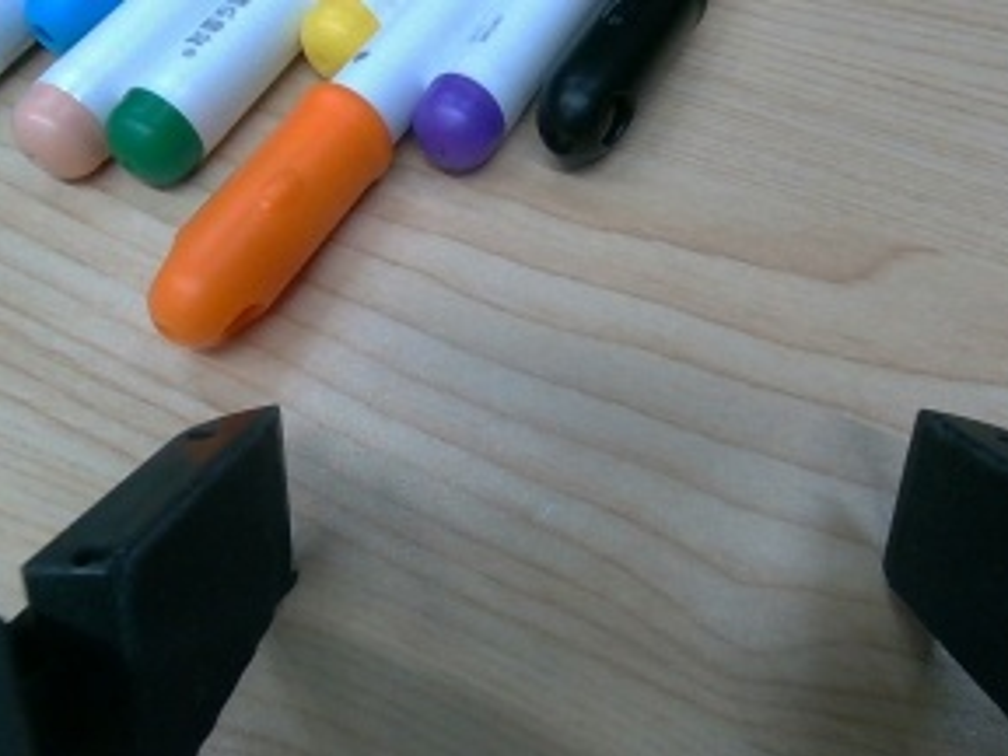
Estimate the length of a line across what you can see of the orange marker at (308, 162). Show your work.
Real size ≈ 1.6 cm
Opposite edges: (274, 133), (353, 201)
Size in the image = √((353 − 274)² + (201 − 133)²) = 104 px
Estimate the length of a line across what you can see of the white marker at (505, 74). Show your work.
Real size ≈ 1.3 cm
Opposite edges: (468, 47), (532, 94)
Size in the image = √((532 − 468)² + (94 − 47)²) = 79 px
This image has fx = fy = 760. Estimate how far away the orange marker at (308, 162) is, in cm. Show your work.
Distance = focal length × real size ÷ size in the image = 760 × 1.6 ÷ 104 = 11.7 cm
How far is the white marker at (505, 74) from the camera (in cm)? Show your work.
Distance = focal length × real size ÷ size in the image = 760 × 1.3 ÷ 79 = 12.5 cm
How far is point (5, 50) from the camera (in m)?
0.142
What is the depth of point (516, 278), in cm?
12.5
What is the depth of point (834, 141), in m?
0.139
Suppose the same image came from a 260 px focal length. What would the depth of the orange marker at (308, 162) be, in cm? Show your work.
Distance = focal length × real size ÷ size in the image = 260 × 1.6 ÷ 104 = 4.0 cm
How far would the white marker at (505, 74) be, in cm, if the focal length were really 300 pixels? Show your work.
Distance = focal length × real size ÷ size in the image = 300 × 1.3 ÷ 79 = 4.9 cm
